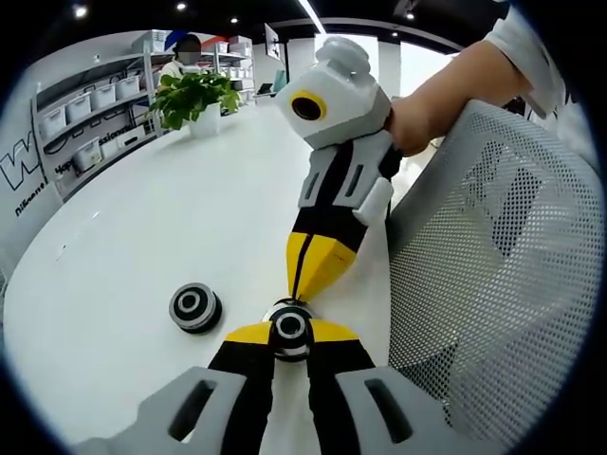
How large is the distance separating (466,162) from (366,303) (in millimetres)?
167

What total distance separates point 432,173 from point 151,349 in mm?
327

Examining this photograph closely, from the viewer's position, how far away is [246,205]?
10.45 inches

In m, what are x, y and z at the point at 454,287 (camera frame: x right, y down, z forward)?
(0.122, 0.045, 0.121)

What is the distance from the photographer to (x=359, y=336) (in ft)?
0.434

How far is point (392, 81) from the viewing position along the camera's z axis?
11.590 ft

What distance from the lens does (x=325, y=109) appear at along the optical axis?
0.397 feet

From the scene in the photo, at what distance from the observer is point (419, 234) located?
189mm

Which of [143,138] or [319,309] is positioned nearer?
[319,309]

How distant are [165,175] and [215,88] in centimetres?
40.4

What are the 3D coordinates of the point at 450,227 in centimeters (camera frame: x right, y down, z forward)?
(13.9, -0.3, 15.0)

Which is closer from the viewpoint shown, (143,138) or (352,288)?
(352,288)

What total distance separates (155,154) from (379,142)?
808mm

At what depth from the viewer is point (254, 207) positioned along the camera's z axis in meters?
0.262

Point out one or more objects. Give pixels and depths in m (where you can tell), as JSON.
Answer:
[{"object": "small wheel", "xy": [291, 325], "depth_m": 0.128}, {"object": "grey mesh chair", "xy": [493, 285]}]

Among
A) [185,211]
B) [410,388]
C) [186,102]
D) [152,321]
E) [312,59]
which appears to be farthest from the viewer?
[312,59]

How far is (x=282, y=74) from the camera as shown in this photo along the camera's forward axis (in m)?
1.501

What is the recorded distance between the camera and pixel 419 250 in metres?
0.179
